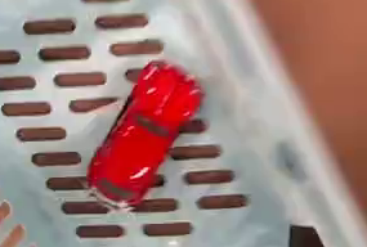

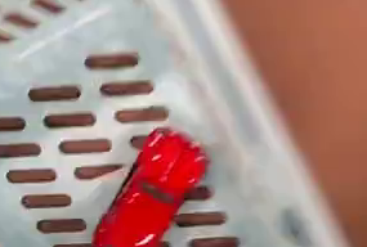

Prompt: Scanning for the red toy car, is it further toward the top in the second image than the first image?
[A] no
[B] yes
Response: A

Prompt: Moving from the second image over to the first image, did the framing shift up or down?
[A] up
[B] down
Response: B

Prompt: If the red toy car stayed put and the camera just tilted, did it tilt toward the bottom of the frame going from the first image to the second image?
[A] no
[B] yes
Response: A

